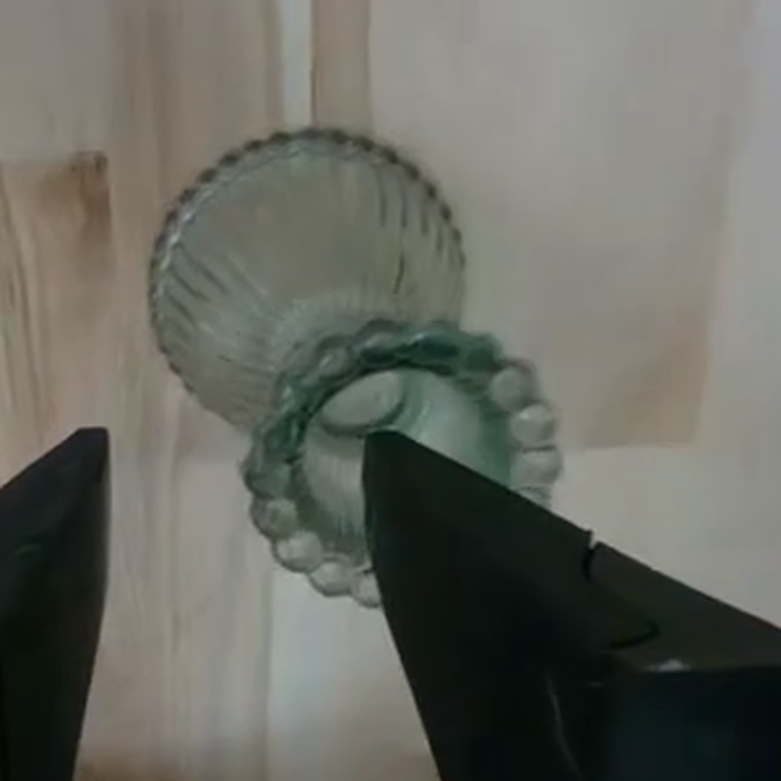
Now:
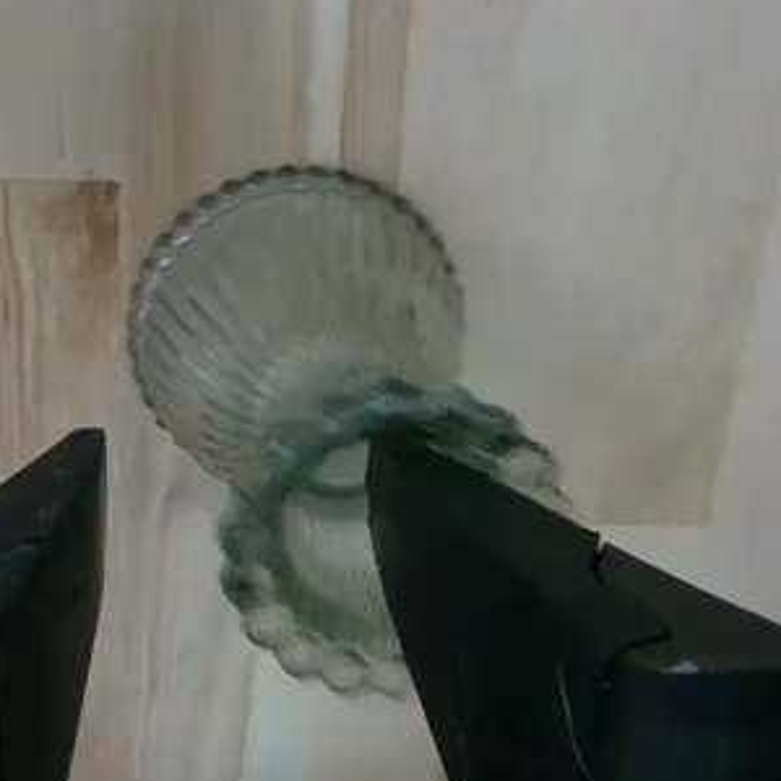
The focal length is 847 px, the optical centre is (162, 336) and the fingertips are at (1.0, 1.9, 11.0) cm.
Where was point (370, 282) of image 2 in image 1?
[365, 234]
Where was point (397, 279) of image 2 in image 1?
[389, 229]
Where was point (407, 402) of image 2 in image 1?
[397, 339]
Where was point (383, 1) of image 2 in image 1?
out of view
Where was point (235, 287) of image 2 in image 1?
[241, 251]
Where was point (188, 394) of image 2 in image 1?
[208, 356]
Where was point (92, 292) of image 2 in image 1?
[90, 263]
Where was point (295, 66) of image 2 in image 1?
[265, 36]
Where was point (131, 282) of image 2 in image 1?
[138, 255]
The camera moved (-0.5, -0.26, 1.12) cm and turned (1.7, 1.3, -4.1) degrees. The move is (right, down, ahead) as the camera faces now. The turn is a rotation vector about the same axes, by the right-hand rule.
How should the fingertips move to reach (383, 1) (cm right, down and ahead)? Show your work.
Same point in image 1: out of view, so can't triangulate
Depth by eye ≈ 16.9 cm
Right of the camera = (x - centre x) · depth / focal length = (383 - 162) · 16.9 / 847 = 4.4 cm
Down from the camera = (y - centre y) · depth / focal length = (1 - 336) · 16.9 / 847 = -6.7 cm
From the fingertips = (right, down, depth) - fingertips = (4.4, -6.7, 16.9) - (1.0, 1.9, 11.0) = (3.4, -8.6, 5.9) cm
Between the fingers? no
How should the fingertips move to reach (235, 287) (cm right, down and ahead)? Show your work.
Same point in image 1: (241, 251)
Lens distortion: small
Without the rotation = (241, 251) rotated by (-1.7, -1.3, 4.1) degrees = (226, 282)
Shift in x = 226 - 235 = -9 px, too small to triangulate
Depth by eye ≈ 17.7 cm
Right of the camera = (x - centre x) · depth / focal length = (235 - 162) · 17.7 / 847 = 1.5 cm
Down from the camera = (y - centre y) · depth / focal length = (287 - 336) · 17.7 / 847 = -1.0 cm
From the fingertips = (right, down, depth) - fingertips = (1.5, -1.0, 17.7) - (1.0, 1.9, 11.0) = (0.5, -2.9, 6.7) cm
Between the fingers? no
